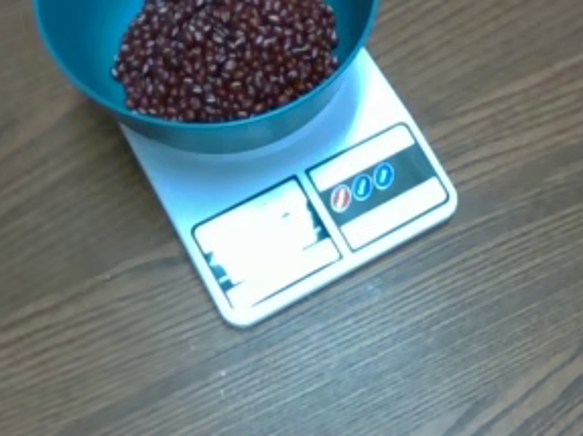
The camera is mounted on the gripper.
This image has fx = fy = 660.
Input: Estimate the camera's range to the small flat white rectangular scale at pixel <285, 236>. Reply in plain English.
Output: I'd estimate 14.7 inches.
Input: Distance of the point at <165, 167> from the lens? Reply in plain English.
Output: About 15.2 inches from the camera.
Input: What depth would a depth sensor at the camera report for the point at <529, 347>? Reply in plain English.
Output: Estimated at 14.2 inches.
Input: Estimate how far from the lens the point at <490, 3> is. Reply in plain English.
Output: Depth: 17.7 inches.
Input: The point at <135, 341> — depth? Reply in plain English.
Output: Roughly 14.6 inches.
